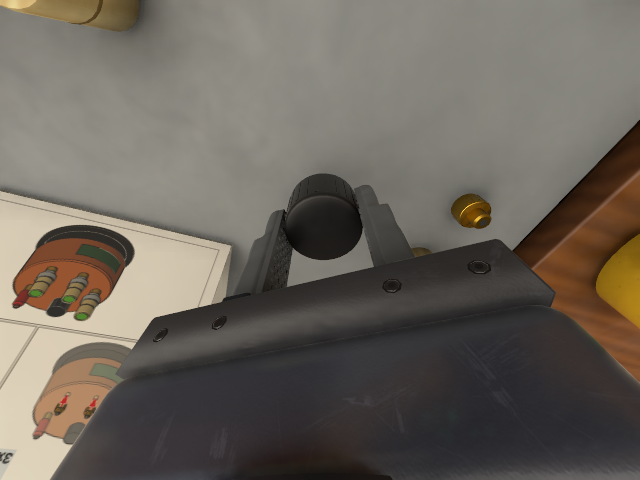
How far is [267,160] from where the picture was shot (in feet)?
0.62

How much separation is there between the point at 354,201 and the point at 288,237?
44mm

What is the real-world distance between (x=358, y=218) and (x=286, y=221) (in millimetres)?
41

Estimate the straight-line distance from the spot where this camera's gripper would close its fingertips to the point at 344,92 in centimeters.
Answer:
8.5

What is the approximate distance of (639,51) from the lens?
0.494ft

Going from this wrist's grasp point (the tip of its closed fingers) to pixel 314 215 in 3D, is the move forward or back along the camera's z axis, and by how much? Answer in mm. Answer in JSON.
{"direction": "back", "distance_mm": 23}

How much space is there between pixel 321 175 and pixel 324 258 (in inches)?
2.04

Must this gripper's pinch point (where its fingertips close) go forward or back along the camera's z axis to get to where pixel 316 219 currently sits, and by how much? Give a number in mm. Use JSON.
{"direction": "back", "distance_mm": 22}

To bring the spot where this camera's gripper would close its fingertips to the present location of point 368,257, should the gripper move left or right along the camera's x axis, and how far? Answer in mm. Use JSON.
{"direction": "right", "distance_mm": 49}

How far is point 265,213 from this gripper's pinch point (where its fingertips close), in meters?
0.08

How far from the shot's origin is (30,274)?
18.4 cm

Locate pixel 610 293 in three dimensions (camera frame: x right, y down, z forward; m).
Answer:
(0.275, 0.051, 0.224)

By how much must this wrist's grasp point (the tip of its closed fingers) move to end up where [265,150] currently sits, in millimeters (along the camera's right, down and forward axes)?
(-45, -52, 31)

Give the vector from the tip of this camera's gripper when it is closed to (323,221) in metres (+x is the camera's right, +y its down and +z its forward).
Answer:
(0.000, 0.008, -0.021)

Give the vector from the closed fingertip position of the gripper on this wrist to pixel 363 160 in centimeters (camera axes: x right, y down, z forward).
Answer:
(3.3, -4.5, 3.5)

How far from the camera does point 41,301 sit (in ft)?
0.59

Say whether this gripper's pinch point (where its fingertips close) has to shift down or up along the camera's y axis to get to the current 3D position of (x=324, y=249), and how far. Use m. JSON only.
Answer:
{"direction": "down", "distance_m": 0.024}

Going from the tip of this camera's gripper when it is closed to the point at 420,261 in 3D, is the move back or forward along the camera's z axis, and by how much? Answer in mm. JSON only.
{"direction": "back", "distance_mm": 91}

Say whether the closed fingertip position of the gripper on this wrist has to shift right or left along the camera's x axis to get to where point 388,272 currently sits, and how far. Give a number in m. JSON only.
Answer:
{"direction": "right", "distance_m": 0.017}

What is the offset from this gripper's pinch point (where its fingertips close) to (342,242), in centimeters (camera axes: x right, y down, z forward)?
(1.2, 2.0, -1.3)
